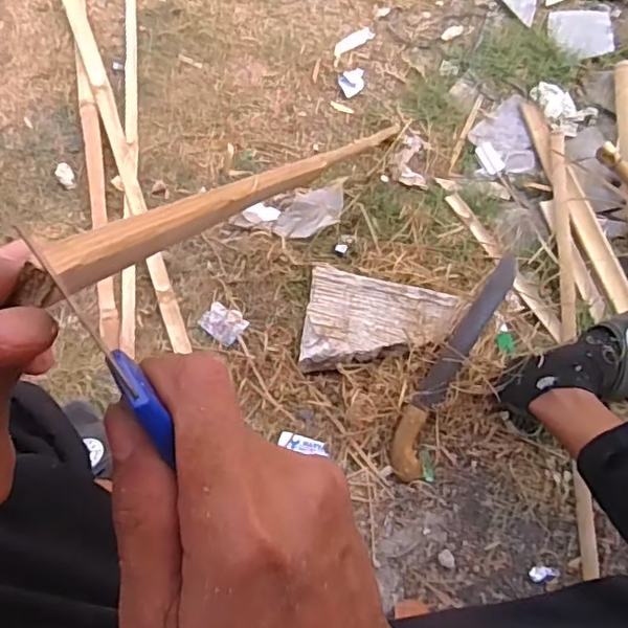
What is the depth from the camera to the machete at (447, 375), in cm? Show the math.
Opposite edges: (506, 255), (399, 479)
True span across the view ≈ 31.3 cm
Apparent span = sqrt((506 - 399)^2 + (479 - 255)^2) = 248 px
Focal length ≈ 600 px
Depth = focal length * true span / apparent span = 600 * 31.3 / 248 = 75.7 cm
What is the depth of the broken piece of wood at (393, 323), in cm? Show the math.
Opposite edges: (307, 303), (469, 303)
True span across the view ≈ 21.9 cm
Apparent span = 469 - 307 = 162 px
Depth = focal length * true span / apparent span = 600 * 21.9 / 162 = 81.1 cm
